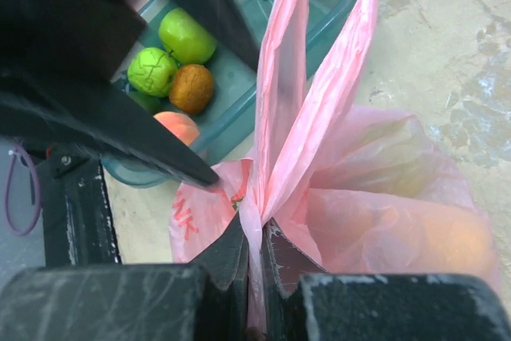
(1) If this photo were rotated a quarter turn anticlockwise, which part would the bag at (344, 171) end up in, top or bottom?
Solution: top
(2) If this photo were flipped horizontally, which side would the bag at (344, 171) be on, left or right?
Solution: left
(3) If the gripper moved right, as seen from its wrist camera, would that carry it toward the yellowish fruit at (192, 88)?
Solution: no
(4) When the gripper slides sideways to push the yellowish fruit at (192, 88), which side of the gripper leads, left or right, from the camera's view?
Solution: left
